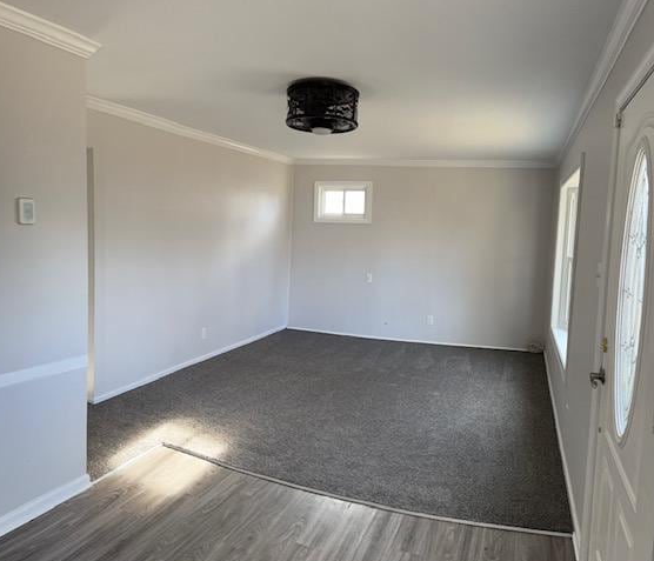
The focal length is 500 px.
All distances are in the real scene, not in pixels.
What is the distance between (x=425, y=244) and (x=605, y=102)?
415 cm

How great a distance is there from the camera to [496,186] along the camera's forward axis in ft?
20.8

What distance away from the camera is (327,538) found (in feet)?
8.02

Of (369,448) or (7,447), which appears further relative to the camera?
(369,448)

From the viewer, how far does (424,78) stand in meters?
2.96

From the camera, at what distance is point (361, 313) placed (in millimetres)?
6998

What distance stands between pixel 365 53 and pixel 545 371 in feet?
14.0

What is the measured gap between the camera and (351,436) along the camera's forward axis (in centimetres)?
362

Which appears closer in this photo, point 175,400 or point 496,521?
point 496,521

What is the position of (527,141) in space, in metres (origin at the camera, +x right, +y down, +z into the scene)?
(1.94, -1.34, 4.87)

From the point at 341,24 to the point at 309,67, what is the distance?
64 centimetres

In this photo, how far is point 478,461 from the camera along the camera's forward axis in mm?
3270

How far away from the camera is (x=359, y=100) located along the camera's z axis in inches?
137

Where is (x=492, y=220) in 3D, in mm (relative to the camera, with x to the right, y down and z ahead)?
(2092, -760, 6385)

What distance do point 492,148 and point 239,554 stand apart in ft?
15.1

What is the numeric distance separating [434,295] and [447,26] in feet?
15.5

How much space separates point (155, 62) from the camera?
114 inches

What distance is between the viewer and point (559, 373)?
160 inches

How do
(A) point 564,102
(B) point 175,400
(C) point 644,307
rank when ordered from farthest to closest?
(B) point 175,400
(A) point 564,102
(C) point 644,307

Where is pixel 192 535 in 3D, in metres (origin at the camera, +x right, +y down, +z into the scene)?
(-0.65, 1.23, 2.43)

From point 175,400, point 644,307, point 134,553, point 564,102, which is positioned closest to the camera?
point 644,307

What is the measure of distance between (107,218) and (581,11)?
3508mm

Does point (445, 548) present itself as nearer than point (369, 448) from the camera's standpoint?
Yes
